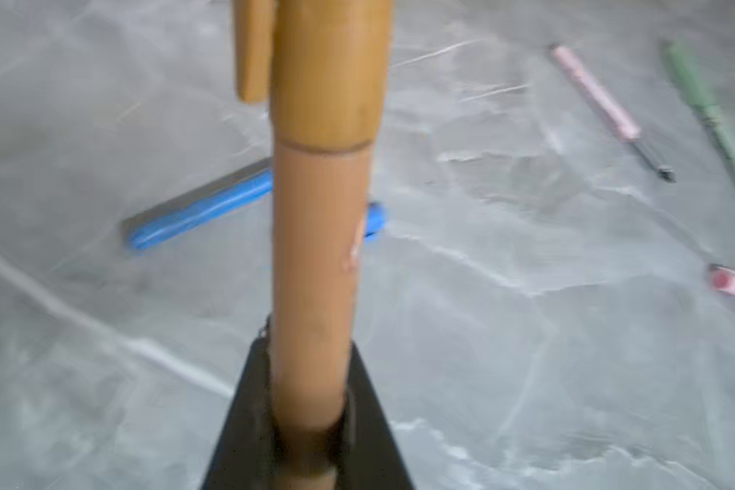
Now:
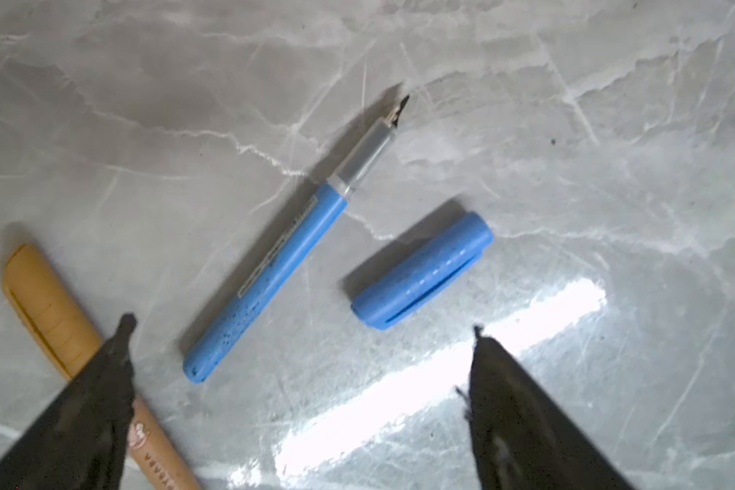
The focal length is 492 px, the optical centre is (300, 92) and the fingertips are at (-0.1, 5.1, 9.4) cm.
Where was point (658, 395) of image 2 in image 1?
[499, 399]
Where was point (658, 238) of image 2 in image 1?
[498, 273]
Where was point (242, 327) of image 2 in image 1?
[186, 226]
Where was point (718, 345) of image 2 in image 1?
[541, 371]
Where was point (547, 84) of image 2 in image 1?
[428, 146]
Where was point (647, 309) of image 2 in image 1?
[491, 324]
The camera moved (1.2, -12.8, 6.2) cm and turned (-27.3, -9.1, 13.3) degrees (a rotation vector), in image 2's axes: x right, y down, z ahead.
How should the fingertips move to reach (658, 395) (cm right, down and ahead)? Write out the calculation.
Same point in image 1: (499, 399)
Lens distortion: small
Corrected for the turn = (499, 399) rotated by (27.3, 9.1, -13.3) degrees = (599, 89)
Parallax in y = 89 - 395 = -306 px
Pixels from centre = 89 - 92 = -3 px
Depth = (focal length × move down - pixels from centre × move ahead) / parallax = (492 × (-12.8) - (-3) × 6.2) / (-306) = (-6297.6 - (-18.6)) / (-306) = -6279 / (-306) = 20.5 cm
Right of the camera ≈ 15.0 cm
Down from the camera ≈ 11.9 cm
From the fingertips = (right, down, depth) - fingertips = (15.0, 11.9, 20.5) - (-0.1, 5.1, 9.4) = (15.1, 6.8, 11.1) cm
If I closed now, would that point be between the fingertips? no
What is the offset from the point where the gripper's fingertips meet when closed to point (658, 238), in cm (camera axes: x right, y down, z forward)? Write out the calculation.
Same point in image 1: (498, 273)
Lens distortion: small
Corrected for the turn = (498, 273) rotated by (27.3, 9.1, -13.3) degrees = (598, -25)
Parallax in y = -25 - 238 = -263 px
Pixels from centre = -25 - 92 = -117 px
Depth = (focal length × move down - pixels from centre × move ahead) / parallax = (492 × (-12.8) - (-117) × 6.2) / (-263) = (-6297.6 - (-725.4)) / (-263) = -5572.2 / (-263) = 21.2 cm
Right of the camera ≈ 15.5 cm
Down from the camera ≈ 5.9 cm
From the fingertips = (right, down, depth) - fingertips = (15.5, 5.9, 21.2) - (-0.1, 5.1, 9.4) = (15.6, 0.8, 11.8) cm
If I closed now, would that point be between the fingertips? no
